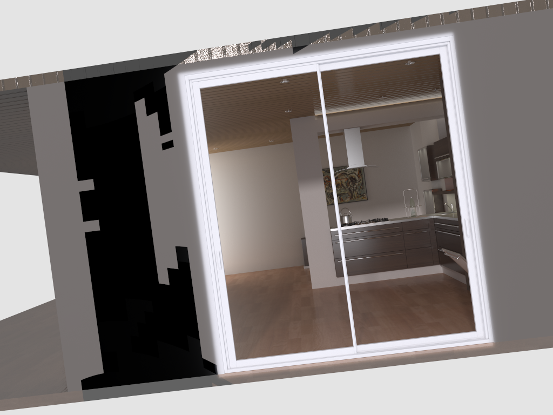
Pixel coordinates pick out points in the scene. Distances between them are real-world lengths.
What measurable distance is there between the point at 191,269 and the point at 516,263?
2750 mm

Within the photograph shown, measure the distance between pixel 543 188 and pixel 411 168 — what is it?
21.1 feet

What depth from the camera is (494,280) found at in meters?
4.02

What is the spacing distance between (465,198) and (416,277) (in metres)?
3.52

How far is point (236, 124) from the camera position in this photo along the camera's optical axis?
7356 mm

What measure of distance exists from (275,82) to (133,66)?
1601 millimetres

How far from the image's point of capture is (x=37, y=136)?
13.8 feet

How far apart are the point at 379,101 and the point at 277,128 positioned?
1.94m

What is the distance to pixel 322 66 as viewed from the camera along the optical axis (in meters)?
4.13

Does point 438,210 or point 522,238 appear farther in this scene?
point 438,210

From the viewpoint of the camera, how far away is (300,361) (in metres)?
4.12

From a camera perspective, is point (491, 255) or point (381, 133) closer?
point (491, 255)

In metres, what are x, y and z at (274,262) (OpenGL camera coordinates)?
(-0.04, -1.22, -10.52)

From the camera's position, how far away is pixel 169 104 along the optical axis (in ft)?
13.6

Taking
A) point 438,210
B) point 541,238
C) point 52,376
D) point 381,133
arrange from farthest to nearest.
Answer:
point 381,133
point 438,210
point 52,376
point 541,238

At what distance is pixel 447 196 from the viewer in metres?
7.91

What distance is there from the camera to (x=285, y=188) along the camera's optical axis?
34.4 feet

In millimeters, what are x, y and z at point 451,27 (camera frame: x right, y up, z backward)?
(1463, 1504, -4011)

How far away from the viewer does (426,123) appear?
850 cm

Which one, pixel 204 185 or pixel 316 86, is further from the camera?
pixel 316 86

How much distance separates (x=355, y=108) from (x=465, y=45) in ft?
11.3

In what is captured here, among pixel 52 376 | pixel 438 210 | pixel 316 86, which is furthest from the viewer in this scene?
pixel 438 210

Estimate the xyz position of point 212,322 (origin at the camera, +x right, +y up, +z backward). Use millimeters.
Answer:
(-554, -997, -4143)
